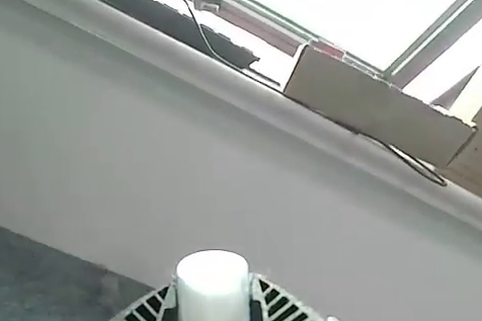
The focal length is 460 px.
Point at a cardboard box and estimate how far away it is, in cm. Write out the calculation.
Location: (330, 86)
Opposite edges: (294, 68), (458, 150)
Size in the image = sqrt((458 - 294)^2 + (150 - 68)^2) = 183 px
Actual size ≈ 17.2 cm
Depth = focal length * actual size / size in the image = 460 * 17.2 / 183 = 43.2 cm
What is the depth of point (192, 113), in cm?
46.3
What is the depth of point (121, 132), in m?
0.471
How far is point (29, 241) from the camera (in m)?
0.511
